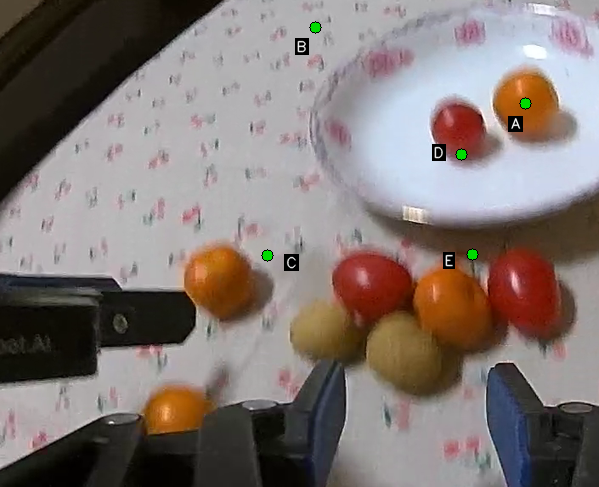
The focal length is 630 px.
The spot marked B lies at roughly 482 mm from the camera.
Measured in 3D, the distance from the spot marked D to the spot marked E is 62 mm.
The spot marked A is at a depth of 304 mm.
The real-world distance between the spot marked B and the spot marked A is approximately 229 mm.
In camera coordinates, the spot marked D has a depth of 322 mm.
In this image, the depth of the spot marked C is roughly 331 mm.
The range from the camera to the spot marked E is 289 mm.
